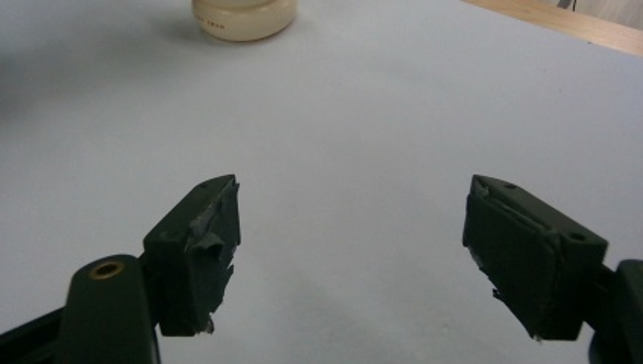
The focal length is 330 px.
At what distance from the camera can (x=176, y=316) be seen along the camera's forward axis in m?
0.072

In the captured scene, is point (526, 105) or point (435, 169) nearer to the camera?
point (435, 169)

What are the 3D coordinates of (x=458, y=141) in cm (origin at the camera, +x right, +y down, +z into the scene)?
(9.9, -2.9, 23.7)

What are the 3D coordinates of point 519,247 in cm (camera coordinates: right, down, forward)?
(4.4, 1.5, 7.3)

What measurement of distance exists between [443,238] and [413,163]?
0.058m

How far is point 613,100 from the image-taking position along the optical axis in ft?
0.847

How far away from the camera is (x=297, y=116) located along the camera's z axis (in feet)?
0.839

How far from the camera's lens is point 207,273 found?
0.076 meters

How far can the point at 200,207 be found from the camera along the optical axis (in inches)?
3.16

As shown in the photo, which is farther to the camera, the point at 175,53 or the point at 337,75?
the point at 175,53

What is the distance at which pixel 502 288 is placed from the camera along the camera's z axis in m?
0.080

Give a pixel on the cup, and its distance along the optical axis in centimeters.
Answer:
[243,18], 29.1 centimeters

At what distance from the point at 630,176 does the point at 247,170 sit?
254mm

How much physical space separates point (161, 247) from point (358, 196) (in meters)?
0.155

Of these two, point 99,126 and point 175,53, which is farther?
point 175,53

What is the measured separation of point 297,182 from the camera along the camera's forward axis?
0.219 m

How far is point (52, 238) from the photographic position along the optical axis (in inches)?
7.83

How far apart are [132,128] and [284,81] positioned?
12.5cm
